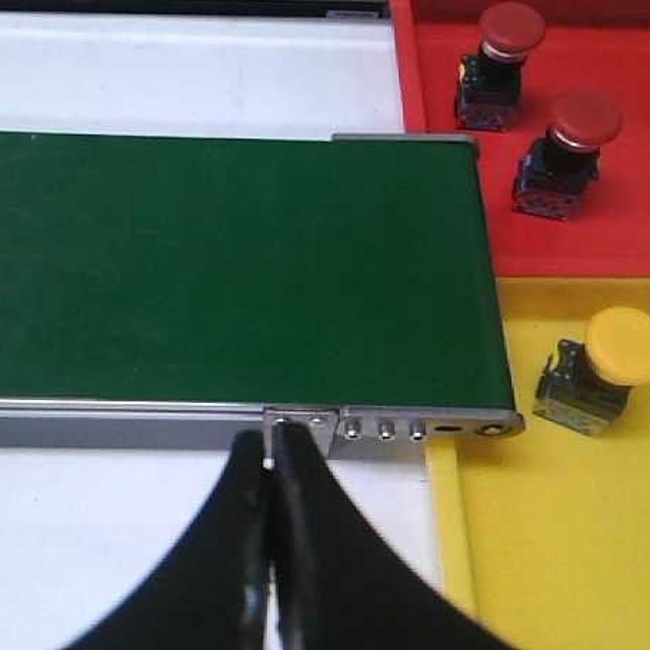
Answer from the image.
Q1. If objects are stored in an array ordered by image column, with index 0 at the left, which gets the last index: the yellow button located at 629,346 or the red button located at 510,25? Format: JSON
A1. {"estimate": "the yellow button"}

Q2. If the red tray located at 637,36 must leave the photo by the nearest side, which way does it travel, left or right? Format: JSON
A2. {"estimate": "right"}

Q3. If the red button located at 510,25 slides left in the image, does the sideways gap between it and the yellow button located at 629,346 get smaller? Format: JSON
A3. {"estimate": "no"}

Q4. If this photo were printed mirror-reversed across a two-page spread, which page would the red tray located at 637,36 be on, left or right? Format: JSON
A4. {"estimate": "left"}

